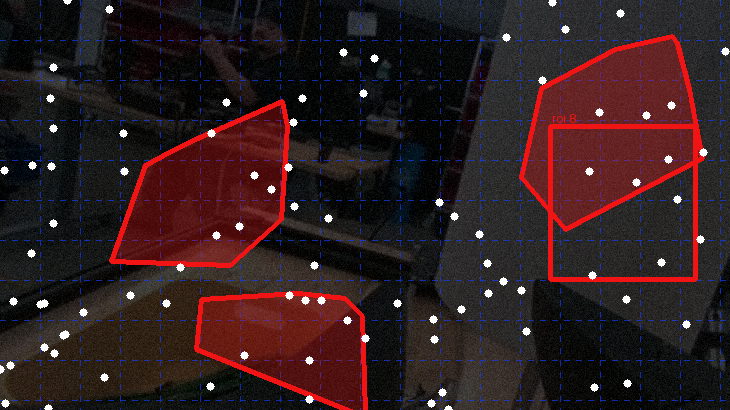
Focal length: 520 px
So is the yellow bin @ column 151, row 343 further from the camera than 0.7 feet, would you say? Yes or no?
yes

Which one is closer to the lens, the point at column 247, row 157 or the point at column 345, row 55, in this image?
the point at column 247, row 157

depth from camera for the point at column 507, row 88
0.9 feet

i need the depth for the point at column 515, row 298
0.9 feet

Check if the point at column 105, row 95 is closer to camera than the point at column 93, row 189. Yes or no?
yes

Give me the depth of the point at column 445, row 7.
16.0 feet

